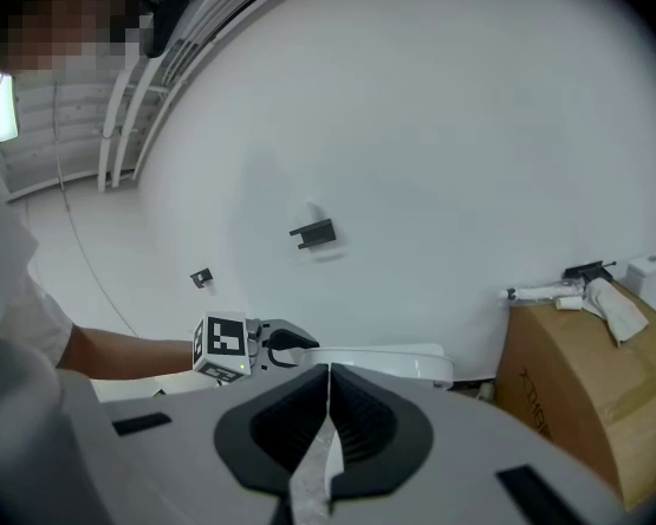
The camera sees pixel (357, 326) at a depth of 35.4 inches.
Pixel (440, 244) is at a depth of 24.9 inches.
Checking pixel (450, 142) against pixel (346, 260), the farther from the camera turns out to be pixel (346, 260).
